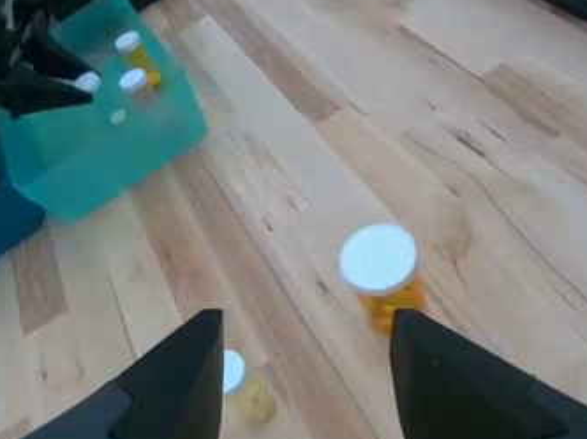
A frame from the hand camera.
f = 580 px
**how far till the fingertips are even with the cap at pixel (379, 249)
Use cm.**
21.8

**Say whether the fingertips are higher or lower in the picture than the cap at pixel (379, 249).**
lower

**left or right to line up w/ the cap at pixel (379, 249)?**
right

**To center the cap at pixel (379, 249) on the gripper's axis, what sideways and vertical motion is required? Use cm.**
6.5 to the right, then 6.8 down

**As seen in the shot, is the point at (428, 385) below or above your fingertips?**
below

